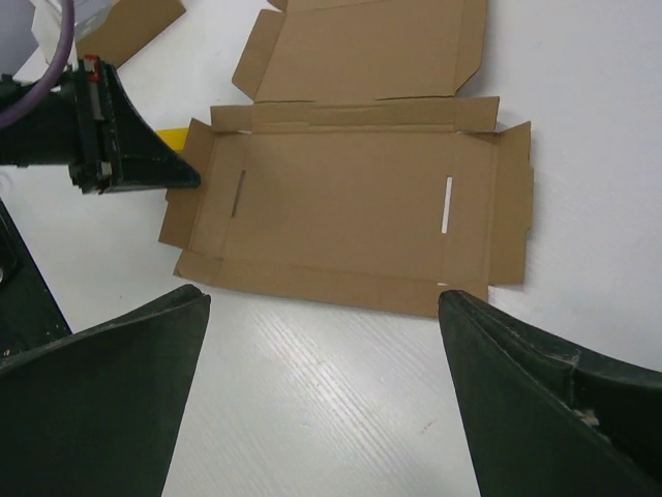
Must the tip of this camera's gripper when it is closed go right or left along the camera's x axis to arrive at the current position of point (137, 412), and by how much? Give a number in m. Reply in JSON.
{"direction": "left", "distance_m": 0.043}

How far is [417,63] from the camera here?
36.5 centimetres

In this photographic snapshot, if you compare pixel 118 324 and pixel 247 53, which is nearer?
pixel 118 324

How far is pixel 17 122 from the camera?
0.28 meters

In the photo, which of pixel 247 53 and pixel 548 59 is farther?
pixel 247 53

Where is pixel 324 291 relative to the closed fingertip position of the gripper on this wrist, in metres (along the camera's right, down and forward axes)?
(-0.001, 0.020, 0.196)

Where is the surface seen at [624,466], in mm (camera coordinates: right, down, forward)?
(44, 33, 60)

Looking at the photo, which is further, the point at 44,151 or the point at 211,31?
the point at 211,31

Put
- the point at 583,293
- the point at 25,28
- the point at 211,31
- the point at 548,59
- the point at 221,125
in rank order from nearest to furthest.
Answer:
the point at 583,293 → the point at 548,59 → the point at 221,125 → the point at 211,31 → the point at 25,28

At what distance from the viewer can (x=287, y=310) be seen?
354mm

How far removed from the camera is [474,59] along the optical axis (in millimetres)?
341

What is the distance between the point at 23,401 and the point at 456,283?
11.29 inches

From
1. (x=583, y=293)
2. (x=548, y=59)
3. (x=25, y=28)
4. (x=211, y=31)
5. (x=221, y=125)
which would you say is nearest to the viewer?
(x=583, y=293)

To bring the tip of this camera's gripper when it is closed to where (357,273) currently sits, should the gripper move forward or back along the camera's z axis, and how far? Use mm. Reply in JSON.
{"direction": "forward", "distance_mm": 191}

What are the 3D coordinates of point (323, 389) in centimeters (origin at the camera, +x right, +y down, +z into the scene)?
(-0.4, 11.5, 32.3)

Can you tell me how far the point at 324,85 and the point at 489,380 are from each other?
0.35 metres

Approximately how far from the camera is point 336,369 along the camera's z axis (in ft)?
1.06

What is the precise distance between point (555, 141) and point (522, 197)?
5.5cm

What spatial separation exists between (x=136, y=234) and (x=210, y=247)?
0.385 feet

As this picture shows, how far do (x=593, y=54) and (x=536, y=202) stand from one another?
0.437 ft

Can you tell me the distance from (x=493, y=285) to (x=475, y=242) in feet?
0.12

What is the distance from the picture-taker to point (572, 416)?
69mm

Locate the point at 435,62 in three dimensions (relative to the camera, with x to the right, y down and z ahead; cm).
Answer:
(9.6, -16.3, 35.9)

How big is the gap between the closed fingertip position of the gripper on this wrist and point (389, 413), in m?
0.19

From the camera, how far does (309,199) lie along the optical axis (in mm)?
374

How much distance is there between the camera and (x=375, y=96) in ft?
1.21

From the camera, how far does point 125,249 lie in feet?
1.47
